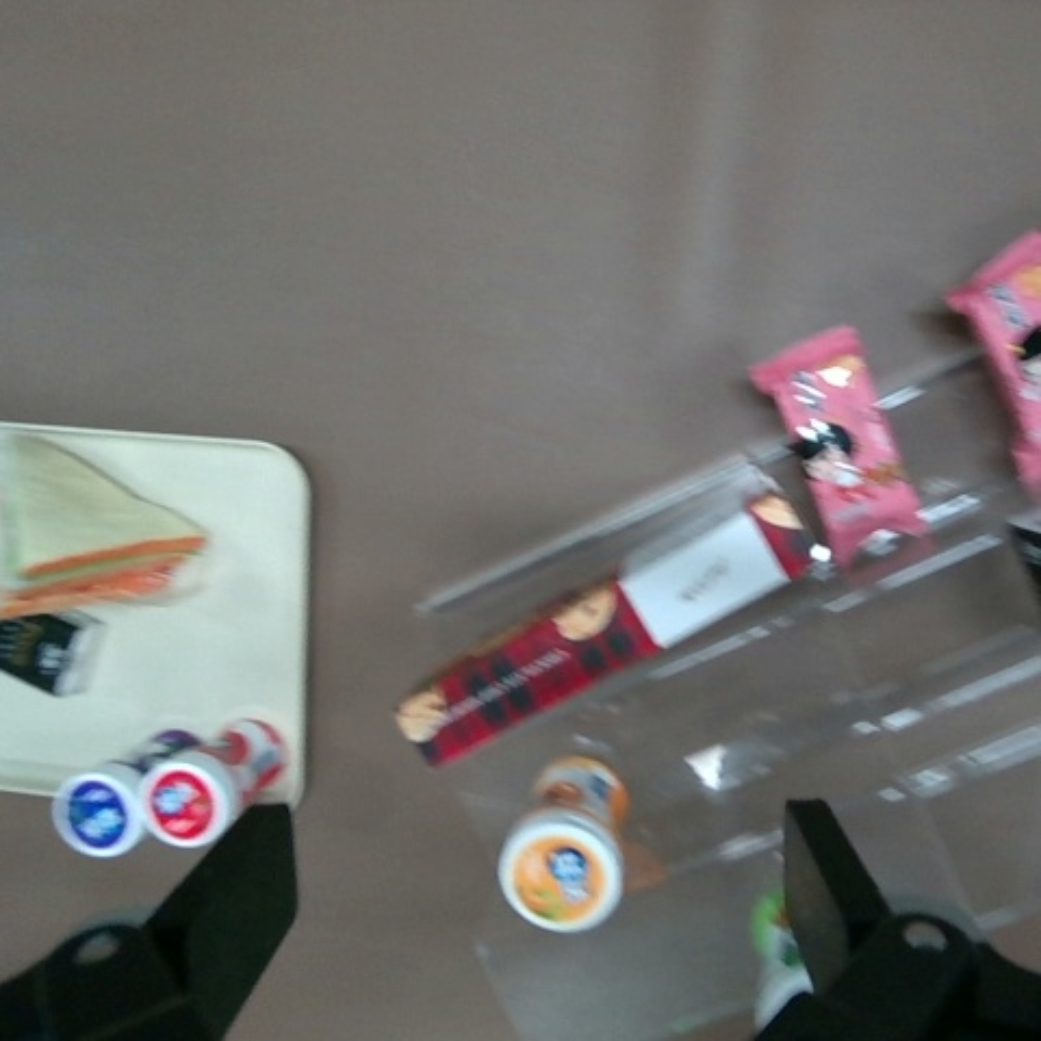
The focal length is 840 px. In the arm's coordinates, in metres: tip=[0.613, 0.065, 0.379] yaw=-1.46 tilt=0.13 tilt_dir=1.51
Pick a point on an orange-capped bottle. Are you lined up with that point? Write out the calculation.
Orange-capped bottle: pixel (567, 866)
Spot straight below the gripper: (651, 569)
Offset right in the image ~ -0.037 m
Offset up in the image ~ -0.130 m
Image right, in the arm's axes = (cos(yaw), sin(yaw)) = (cos(-1.46), sin(-1.46)) = (0.111, -0.994)
Image up, in the arm's axes = (-sin(yaw), cos(yaw)) = (0.994, 0.111)
Move = offset right * image right + offset up * image up = -0.037 * (0.111, -0.994) + (-0.130) * (0.994, 0.111) = (-0.133, 0.022) m
Target = tip + move = (0.613, 0.065) + (-0.133, 0.022) = (0.480, 0.087) m
Distance to move = sqrt((-0.133)**2 + 0.022**2) = 0.135 m
Lined up (within 0.02 m)? 0.135 >= 0.02, so no
